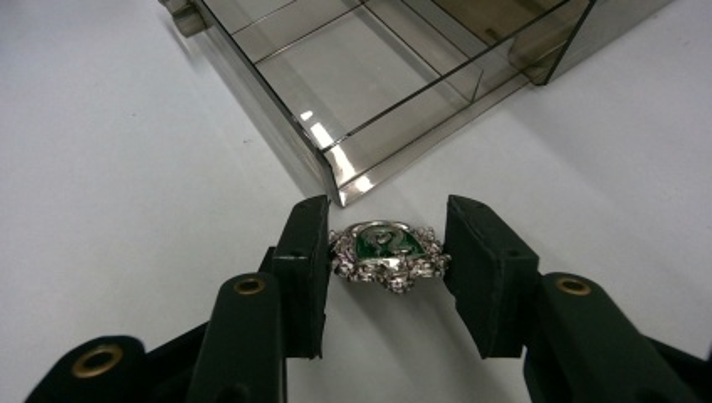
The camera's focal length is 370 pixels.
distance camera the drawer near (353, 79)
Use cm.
15.2 centimeters.

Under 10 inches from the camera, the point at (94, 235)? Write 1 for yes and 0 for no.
1

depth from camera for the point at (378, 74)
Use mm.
152 millimeters.

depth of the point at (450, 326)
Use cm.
10.9 centimeters.

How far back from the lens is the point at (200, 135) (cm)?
14.3 centimeters.

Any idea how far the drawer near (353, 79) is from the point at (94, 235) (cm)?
11.3 centimeters.

